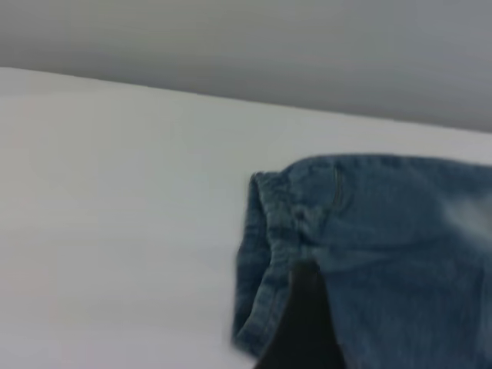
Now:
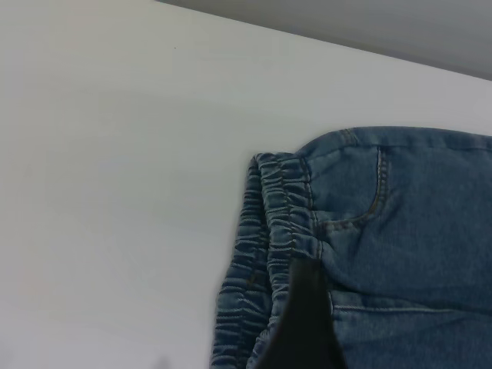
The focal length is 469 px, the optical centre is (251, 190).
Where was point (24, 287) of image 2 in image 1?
[115, 257]
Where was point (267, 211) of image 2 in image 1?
[264, 204]
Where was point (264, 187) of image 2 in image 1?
[260, 191]
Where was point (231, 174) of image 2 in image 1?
[237, 188]
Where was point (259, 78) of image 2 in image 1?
[251, 131]
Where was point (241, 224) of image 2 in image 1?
[247, 215]
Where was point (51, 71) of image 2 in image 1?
[116, 135]
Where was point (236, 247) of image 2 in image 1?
[245, 229]
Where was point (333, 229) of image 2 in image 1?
[308, 214]
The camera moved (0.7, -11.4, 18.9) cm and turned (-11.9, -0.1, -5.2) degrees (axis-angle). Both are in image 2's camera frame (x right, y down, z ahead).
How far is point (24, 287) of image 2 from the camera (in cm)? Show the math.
Same point in image 1: (115, 257)
Lens distortion: small
Corrected for the turn = (115, 257) rotated by (11.9, 0.1, 5.2) degrees = (116, 147)
Shift in y = 147 - 287 = -140 px
Pixels from centre = 147 - 190 = -43 px
Depth = (focal length · move down - pixels from centre · move ahead) / shift = (469 · (-11.4) - (-43) · 18.9) / (-140) = (-5346.6 - (-812.7)) / (-140) = -4533.9 / (-140) = 32.4 cm
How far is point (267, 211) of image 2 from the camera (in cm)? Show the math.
Same point in image 1: (264, 204)
Lens distortion: small
Corrected for the turn = (264, 204) rotated by (11.9, 0.1, 5.2) degrees = (268, 107)
Shift in y = 107 - 211 = -104 px
Pixels from centre = 107 - 190 = -83 px
Depth = (focal length · move down - pixels from centre · move ahead) / shift = (469 · (-11.4) - (-83) · 18.9) / (-104) = (-5346.6 - (-1568.7)) / (-104) = -3777.9 / (-104) = 36.3 cm
